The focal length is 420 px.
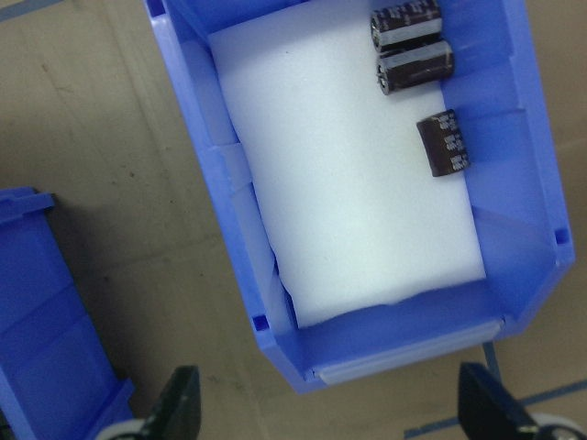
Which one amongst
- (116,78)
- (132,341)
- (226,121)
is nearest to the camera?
(226,121)

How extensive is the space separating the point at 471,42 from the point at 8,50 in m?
0.369

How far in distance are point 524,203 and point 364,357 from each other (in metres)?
0.162

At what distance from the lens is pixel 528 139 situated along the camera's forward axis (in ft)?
0.822

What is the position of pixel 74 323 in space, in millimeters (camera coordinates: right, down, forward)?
(-195, 91, 372)

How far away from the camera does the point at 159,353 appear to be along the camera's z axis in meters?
0.409

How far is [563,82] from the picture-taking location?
0.363 meters

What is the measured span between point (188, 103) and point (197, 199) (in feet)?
0.503

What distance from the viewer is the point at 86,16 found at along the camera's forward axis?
0.353m

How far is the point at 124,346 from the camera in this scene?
1.337 ft

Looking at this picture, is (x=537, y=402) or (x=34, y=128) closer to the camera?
(x=34, y=128)

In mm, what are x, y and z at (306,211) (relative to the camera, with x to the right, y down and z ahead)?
(8, -7, 366)

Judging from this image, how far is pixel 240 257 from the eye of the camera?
25.9cm

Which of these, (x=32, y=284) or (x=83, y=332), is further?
(x=83, y=332)

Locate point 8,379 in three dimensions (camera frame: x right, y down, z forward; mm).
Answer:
(-186, 103, 272)

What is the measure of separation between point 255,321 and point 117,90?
23.9 centimetres

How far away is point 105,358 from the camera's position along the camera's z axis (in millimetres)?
402

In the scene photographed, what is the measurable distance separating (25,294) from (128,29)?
229 mm

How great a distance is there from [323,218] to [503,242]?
143 mm

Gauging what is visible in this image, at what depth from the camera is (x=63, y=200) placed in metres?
0.382

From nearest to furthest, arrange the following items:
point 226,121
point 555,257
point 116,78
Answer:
1. point 555,257
2. point 226,121
3. point 116,78

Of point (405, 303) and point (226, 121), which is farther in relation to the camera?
point (405, 303)

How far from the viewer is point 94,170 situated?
0.377 metres
